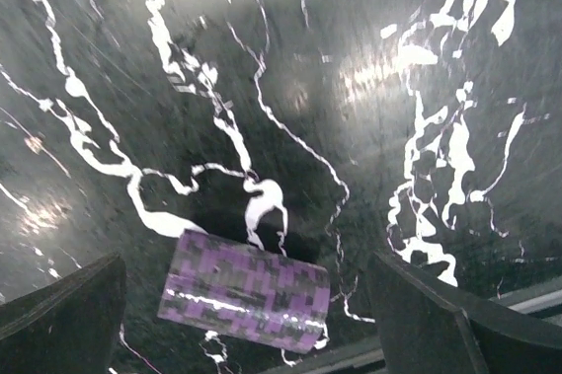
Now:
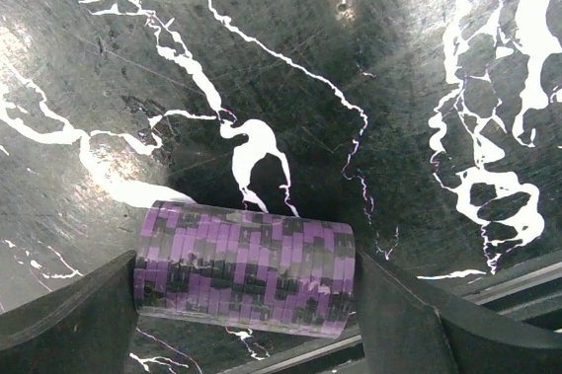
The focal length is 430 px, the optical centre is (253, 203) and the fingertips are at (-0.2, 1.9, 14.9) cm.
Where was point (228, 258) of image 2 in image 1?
[240, 275]
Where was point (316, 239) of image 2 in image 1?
[303, 271]
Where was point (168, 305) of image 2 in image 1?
[188, 308]
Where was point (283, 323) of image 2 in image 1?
[273, 332]
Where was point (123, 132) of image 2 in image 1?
[170, 174]
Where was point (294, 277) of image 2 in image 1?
[287, 296]
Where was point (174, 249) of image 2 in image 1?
[202, 263]
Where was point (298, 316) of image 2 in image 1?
[285, 328]
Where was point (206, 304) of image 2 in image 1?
[219, 310]
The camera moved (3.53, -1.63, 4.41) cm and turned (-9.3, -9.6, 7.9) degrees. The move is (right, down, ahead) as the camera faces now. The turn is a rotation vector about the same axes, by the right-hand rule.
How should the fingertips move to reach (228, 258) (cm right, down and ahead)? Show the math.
Match in image 1: (240, 275)
Lens distortion: small
Corrected for the turn = (240, 275) rotated by (9.3, 9.6, -7.9) degrees = (317, 201)
Parallax in x = 317 - 228 = 89 px
Pixels from centre = 317 - 253 = 64 px
Depth = (focal length * move right - pixels from centre * move ahead) / parallax = (430 * 3.53 - 64 * 4.41) / 89 = (1517.9 - 282.24) / 89 = 1235.66 / 89 = 13.9 cm
Right of the camera = (x - centre x) * depth / focal length = (228 - 253) * 13.9 / 430 = -0.8 cm
Down from the camera = (y - centre y) * depth / focal length = (258 - 203) * 13.9 / 430 = 1.8 cm
Offset = (right, down, depth) - fingertips = (-0.8, 1.8, 13.9) - (-0.2, 1.9, 14.9) = (-0.6, -0.1, -1.0) cm
Would closing now pinch that exact spot? yes
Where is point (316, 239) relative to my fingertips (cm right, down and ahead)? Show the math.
Match in image 1: (303, 271)
Lens distortion: small
Corrected for the turn = (303, 271) rotated by (9.3, 9.6, -7.9) degrees = (381, 189)
Parallax in x = 381 - 316 = 65 px
Pixels from centre = 381 - 253 = 128 px
Depth = (focal length * move right - pixels from centre * move ahead) / parallax = (430 * 3.53 - 128 * 4.41) / 65 = (1517.9 - 564.48) / 65 = 953.42 / 65 = 14.7 cm
Right of the camera = (x - centre x) * depth / focal length = (316 - 253) * 14.7 / 430 = 2.2 cm
Down from the camera = (y - centre y) * depth / focal length = (239 - 203) * 14.7 / 430 = 1.2 cm
Offset = (right, down, depth) - fingertips = (2.2, 1.2, 14.7) - (-0.2, 1.9, 14.9) = (2.4, -0.7, -0.2) cm
Would closing now pinch that exact spot? maybe
